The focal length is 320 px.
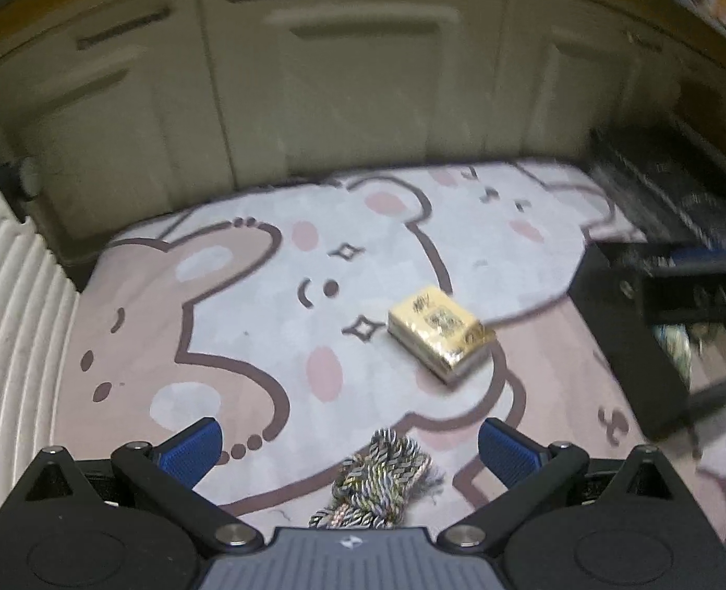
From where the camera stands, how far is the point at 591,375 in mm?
233

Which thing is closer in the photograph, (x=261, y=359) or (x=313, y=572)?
(x=313, y=572)

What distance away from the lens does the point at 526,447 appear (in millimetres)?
88

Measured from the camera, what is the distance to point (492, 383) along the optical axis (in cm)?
23.4

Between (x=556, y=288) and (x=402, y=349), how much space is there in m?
0.183

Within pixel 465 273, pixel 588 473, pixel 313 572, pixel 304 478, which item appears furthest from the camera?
pixel 465 273

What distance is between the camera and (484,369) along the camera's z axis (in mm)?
242

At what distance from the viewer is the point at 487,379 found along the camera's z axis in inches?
9.30

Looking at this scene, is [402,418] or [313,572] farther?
[402,418]

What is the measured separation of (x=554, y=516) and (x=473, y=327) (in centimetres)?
19.9

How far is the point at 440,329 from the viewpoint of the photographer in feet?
0.798

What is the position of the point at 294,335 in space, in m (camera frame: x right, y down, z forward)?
(-0.054, 0.032, 0.255)

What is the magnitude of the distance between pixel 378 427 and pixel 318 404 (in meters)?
0.046

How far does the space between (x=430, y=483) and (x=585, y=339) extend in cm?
19.8

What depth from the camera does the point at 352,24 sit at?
26.2 centimetres

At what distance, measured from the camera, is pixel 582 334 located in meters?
0.260

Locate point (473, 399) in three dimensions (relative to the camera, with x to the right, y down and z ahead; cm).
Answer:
(8.4, 7.8, 22.7)

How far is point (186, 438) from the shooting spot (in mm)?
93

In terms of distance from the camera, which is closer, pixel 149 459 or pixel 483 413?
pixel 149 459

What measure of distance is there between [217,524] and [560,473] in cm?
8.5

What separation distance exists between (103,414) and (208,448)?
0.179m

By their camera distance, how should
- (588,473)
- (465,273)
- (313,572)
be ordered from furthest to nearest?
(465,273), (588,473), (313,572)

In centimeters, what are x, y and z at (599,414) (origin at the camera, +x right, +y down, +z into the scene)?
(20.0, 9.9, 20.9)
